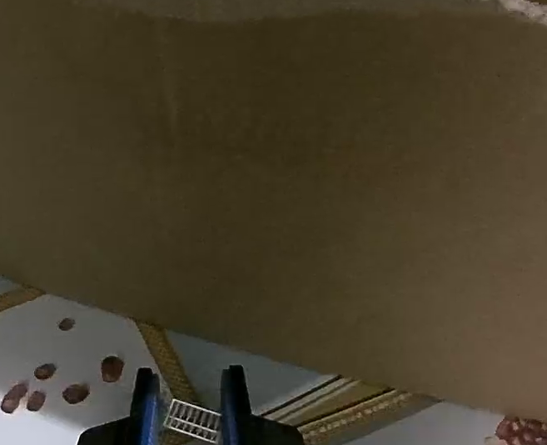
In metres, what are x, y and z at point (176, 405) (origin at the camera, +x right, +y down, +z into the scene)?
(-0.030, 0.058, 0.154)

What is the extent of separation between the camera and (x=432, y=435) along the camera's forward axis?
16.0 cm

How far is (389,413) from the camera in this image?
16.4cm

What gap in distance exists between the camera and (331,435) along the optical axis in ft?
0.516

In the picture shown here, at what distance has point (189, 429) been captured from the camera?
5.87 inches

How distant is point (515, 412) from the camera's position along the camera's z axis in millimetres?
162

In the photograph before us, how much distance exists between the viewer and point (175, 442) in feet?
0.483

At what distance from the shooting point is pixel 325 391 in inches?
6.58

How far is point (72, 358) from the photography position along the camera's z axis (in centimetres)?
16.3

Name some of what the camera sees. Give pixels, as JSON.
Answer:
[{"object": "open cardboard box", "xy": [267, 148]}]

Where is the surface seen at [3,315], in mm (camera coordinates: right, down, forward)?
(-100, 34, 170)
